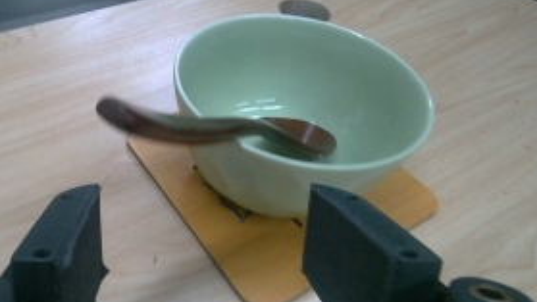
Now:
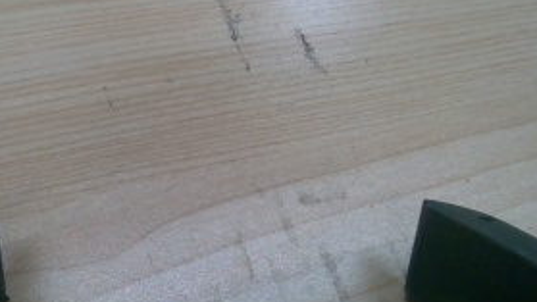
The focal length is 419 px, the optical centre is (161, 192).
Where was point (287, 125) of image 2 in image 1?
out of view
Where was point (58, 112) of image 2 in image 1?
out of view
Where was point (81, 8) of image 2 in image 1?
out of view
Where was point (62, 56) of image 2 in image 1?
out of view
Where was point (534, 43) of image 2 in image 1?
out of view
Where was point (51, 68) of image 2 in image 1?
out of view
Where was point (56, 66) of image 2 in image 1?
out of view
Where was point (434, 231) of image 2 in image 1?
on the gripper
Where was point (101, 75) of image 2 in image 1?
out of view
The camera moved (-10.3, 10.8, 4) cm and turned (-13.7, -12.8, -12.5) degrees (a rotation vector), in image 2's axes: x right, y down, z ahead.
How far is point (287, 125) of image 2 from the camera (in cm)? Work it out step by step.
Same point in image 1: out of view, so can't triangulate
Depth by eye ≈ 11.8 cm
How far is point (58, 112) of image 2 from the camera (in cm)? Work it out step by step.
Same point in image 1: out of view, so can't triangulate
Depth by eye ≈ 12.1 cm
